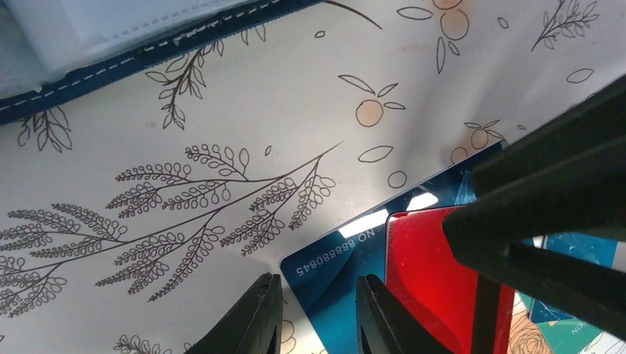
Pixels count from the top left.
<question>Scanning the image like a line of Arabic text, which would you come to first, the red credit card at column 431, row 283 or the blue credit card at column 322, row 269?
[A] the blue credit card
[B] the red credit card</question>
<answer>[B] the red credit card</answer>
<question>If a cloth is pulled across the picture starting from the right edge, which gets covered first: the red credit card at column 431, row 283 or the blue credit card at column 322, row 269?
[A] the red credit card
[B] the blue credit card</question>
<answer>[A] the red credit card</answer>
